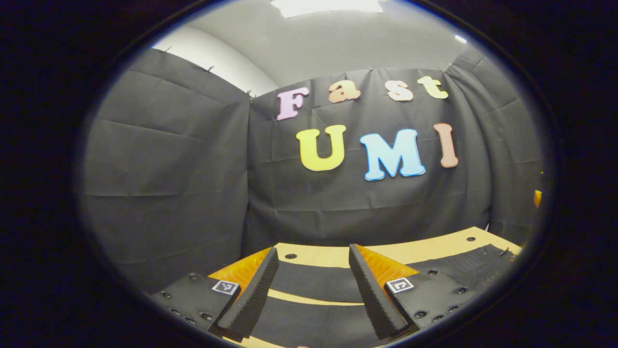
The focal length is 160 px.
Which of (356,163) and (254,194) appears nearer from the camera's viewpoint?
(356,163)

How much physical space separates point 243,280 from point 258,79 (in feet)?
11.824

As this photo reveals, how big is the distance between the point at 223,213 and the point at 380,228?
1.317 metres

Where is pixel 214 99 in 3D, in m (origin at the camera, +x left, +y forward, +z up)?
(0.970, 1.187, 0.913)

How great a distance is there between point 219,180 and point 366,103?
4.777ft

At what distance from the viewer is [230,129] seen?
1381 mm

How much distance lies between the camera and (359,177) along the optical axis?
1041 millimetres

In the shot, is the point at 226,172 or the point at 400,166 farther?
the point at 226,172

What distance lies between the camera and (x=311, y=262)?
0.691 m

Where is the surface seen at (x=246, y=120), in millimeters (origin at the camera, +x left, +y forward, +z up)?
(718, 1588, 756)

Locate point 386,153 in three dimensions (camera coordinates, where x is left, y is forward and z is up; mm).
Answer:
(-540, 960, 191)

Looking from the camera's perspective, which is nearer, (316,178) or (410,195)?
(410,195)

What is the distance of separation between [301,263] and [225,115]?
1639mm

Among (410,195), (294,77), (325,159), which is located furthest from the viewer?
(294,77)

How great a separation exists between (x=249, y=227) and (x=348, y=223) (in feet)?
3.350

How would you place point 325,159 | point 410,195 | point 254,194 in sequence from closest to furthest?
point 410,195
point 325,159
point 254,194

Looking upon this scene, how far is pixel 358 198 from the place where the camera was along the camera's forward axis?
1036mm

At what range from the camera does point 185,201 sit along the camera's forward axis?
898 mm

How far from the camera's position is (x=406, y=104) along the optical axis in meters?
0.883

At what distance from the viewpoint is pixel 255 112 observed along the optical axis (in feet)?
5.044

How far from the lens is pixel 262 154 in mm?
1434

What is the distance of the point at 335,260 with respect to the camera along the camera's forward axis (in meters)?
0.692

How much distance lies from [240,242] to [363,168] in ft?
4.608
